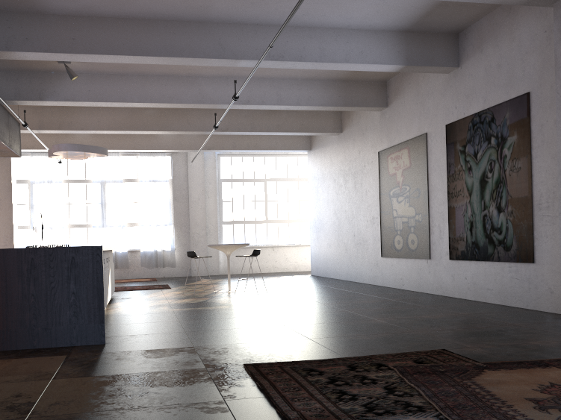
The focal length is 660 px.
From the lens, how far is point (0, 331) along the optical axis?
245 inches

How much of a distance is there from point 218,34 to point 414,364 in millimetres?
5968

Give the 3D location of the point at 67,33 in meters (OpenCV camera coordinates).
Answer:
(-2.75, -2.27, 8.78)

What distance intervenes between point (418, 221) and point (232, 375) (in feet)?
24.1

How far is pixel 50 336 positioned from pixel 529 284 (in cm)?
563

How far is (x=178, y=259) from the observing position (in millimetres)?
20175

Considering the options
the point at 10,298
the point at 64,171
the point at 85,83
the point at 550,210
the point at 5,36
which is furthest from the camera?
the point at 64,171

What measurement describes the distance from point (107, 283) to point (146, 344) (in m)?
3.97

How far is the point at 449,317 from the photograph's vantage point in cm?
759

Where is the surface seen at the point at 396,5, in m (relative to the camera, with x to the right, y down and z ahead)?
(1.50, -2.65, 8.73)

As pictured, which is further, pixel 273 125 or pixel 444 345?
pixel 273 125

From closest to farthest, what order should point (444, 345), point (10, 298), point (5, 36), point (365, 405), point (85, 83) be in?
point (365, 405)
point (444, 345)
point (10, 298)
point (5, 36)
point (85, 83)

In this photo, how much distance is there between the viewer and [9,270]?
6.29 metres

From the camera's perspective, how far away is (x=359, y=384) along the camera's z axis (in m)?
4.11

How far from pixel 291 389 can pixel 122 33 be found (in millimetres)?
6344

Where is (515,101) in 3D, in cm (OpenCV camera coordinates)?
(300, -139, 845)

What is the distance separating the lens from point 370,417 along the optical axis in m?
3.30

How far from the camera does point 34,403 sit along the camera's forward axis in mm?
4015

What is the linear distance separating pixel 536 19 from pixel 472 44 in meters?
1.56

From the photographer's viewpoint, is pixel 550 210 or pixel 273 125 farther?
pixel 273 125

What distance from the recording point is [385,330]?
671 cm

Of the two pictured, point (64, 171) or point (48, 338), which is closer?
point (48, 338)

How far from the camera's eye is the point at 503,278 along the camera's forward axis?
8.76 meters
